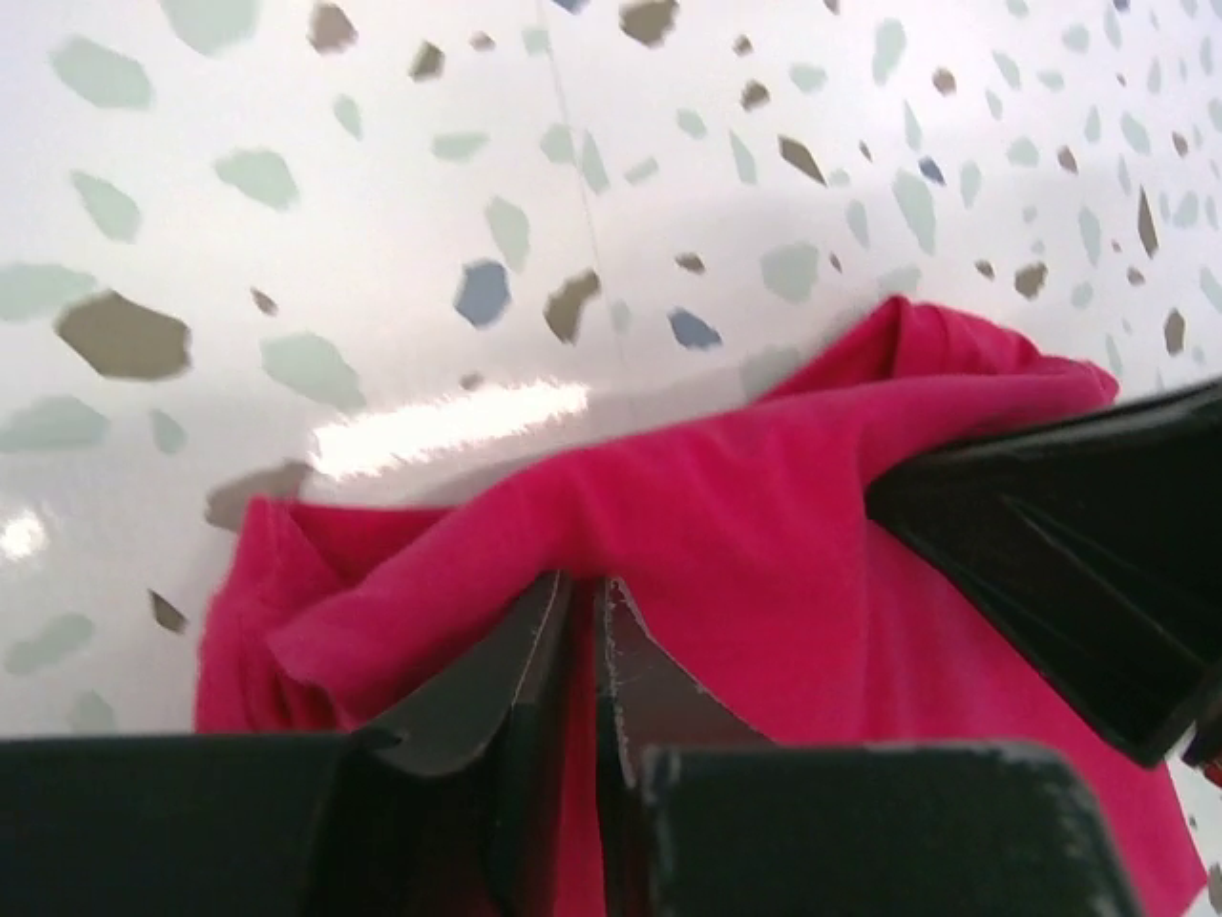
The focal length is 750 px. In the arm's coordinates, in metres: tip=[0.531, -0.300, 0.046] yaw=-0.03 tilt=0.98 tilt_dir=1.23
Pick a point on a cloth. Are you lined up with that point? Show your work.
Cloth: at (728, 516)
Where the gripper would land if lowered vertically: (533, 576)
Gap right in the image: about 0.033 m
Gap up in the image: about 0.015 m
Image right, in the arm's axes = (cos(yaw), sin(yaw)) = (cos(-0.03), sin(-0.03)) = (1.000, -0.030)
Image up, in the arm's axes = (-sin(yaw), cos(yaw)) = (0.030, 1.000)
Move = gap right * image right + gap up * image up = 0.033 * (1.000, -0.030) + 0.015 * (0.030, 1.000) = (0.033, 0.014) m
Target = tip + move = (0.531, -0.300) + (0.033, 0.014) = (0.564, -0.286) m
Distance to move = sqrt(0.033^2 + 0.014^2) = 0.036 m
Lined up (within 0.02 m)? 0.036 >= 0.02, so no
